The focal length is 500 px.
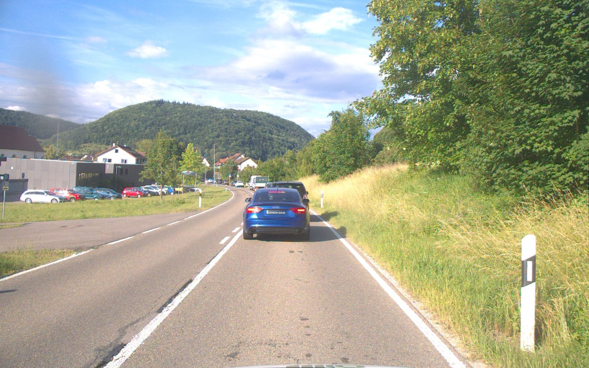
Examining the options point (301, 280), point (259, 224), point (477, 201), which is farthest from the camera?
point (477, 201)

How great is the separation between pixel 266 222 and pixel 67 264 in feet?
16.4

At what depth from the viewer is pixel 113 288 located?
6.96 m

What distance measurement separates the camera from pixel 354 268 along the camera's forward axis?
8.99 m

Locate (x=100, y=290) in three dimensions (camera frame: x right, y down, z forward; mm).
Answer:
(-2747, 1451, 6854)

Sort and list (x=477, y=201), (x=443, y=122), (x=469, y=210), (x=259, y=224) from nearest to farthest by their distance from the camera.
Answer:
(x=259, y=224) < (x=469, y=210) < (x=477, y=201) < (x=443, y=122)

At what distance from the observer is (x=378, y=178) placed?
38121 millimetres

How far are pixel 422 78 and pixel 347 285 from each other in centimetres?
1474

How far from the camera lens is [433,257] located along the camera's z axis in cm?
898

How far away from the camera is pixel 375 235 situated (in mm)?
12564

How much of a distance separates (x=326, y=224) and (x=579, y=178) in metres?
9.16

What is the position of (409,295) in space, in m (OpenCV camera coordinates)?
(1.56, 1.54, 7.01)

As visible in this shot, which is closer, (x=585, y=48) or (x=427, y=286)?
(x=427, y=286)

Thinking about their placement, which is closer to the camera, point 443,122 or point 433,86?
point 433,86

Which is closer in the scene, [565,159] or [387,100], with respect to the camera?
[565,159]

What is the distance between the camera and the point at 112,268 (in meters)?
8.59

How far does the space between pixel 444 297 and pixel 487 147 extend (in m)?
10.0

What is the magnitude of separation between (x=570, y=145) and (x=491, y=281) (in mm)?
5842

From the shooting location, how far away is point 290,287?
731 centimetres

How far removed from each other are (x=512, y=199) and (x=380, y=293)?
8766 millimetres

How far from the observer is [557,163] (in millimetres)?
12963

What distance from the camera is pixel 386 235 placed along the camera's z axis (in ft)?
37.9

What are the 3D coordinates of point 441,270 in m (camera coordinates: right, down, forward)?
(2.35, 1.42, 8.21)
